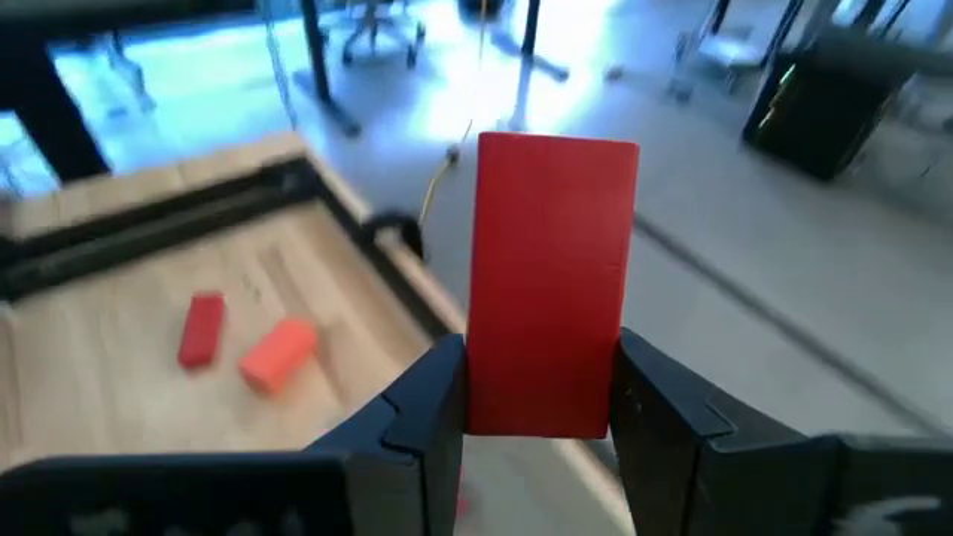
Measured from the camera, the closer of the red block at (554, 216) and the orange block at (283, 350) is the red block.
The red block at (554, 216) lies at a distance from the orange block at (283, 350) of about 37.2 cm.
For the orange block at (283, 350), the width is 3.9 cm.
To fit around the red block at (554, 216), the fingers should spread 3.0 cm.
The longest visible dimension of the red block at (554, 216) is 6.0 cm.
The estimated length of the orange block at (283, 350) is 6.8 cm.
